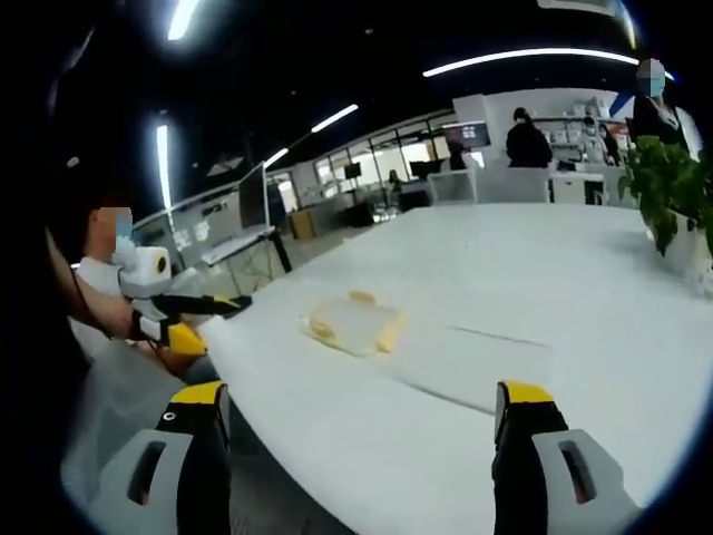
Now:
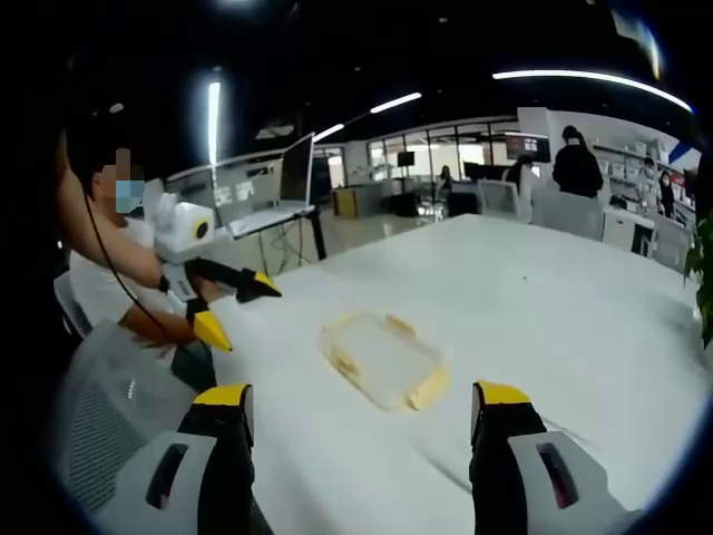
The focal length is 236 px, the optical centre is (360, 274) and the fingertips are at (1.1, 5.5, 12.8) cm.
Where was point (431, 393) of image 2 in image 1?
[396, 336]
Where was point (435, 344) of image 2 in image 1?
[395, 305]
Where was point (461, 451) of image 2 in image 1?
[432, 372]
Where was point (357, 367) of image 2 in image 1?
[331, 329]
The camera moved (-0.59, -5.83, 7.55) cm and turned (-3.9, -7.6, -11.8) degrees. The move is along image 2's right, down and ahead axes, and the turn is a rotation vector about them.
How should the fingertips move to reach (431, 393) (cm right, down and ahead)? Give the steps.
In image 1: (396, 336)
Lens distortion: too large to triangulate
Depth ≈ 23.6 cm
Right of the camera ≈ 8.0 cm
Down from the camera ≈ 13.5 cm
From the fingertips = (right, down, depth) − fingertips = (8.0, 13.5, 23.6) − (1.1, 5.5, 12.8) = (6.9, 8.0, 10.8) cm
Is that point where the fingertips would close? no
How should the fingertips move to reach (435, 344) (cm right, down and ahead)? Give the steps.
In image 1: (395, 305)
Lens distortion: too large to triangulate
Depth ≈ 31.3 cm
Right of the camera ≈ 10.5 cm
Down from the camera ≈ 9.9 cm
From the fingertips = (right, down, depth) − fingertips = (10.5, 9.9, 31.3) − (1.1, 5.5, 12.8) = (9.4, 4.4, 18.5) cm
Is that point where the fingertips would close? no
